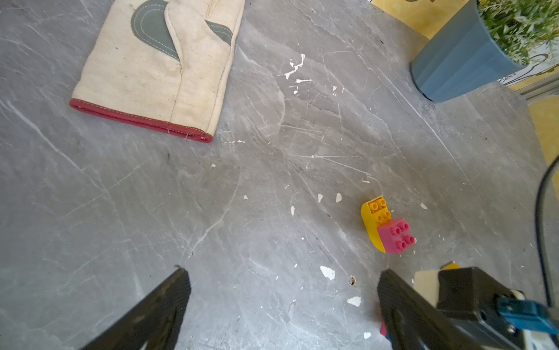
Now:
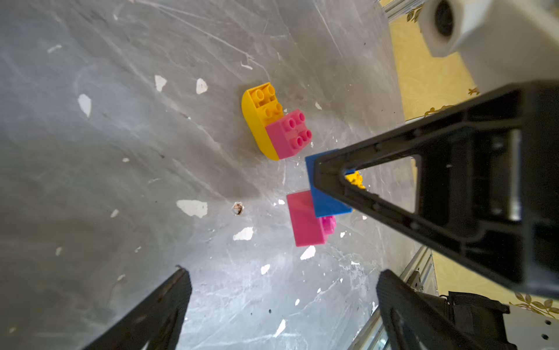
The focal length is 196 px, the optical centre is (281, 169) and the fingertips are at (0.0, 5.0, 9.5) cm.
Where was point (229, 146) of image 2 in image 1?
[351, 236]
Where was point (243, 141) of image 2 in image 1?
[359, 233]
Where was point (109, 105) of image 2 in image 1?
[300, 210]
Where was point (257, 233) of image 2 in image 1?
[363, 303]
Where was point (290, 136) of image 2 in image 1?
[396, 238]
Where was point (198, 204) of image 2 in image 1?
[330, 271]
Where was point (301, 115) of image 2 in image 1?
[406, 225]
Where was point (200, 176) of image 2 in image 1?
[333, 253]
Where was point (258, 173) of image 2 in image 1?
[368, 257]
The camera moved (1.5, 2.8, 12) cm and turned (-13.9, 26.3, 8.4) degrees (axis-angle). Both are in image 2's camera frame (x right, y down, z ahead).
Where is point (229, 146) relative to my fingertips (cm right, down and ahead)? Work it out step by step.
Same point in image 1: (351, 236)
Lens distortion: small, but non-square pixels can throw off triangulation
Depth by eye: about 16.8 cm
Right of the camera: about -4.4 cm
Down from the camera: about -1.8 cm
From the fingertips = (right, down, depth) - fingertips = (-4.4, -1.8, 16.8) - (0.0, 5.0, 9.5) = (-4.4, -6.8, 7.3) cm
Between the fingers? no
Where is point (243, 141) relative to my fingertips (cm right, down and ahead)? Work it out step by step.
Same point in image 1: (359, 233)
Lens distortion: small, but non-square pixels can throw off triangulation
Depth by eye: about 17.9 cm
Right of the camera: about -3.5 cm
Down from the camera: about -2.4 cm
From the fingertips = (right, down, depth) - fingertips = (-3.5, -2.4, 17.9) - (0.0, 5.0, 9.5) = (-3.5, -7.4, 8.4) cm
Between the fingers? no
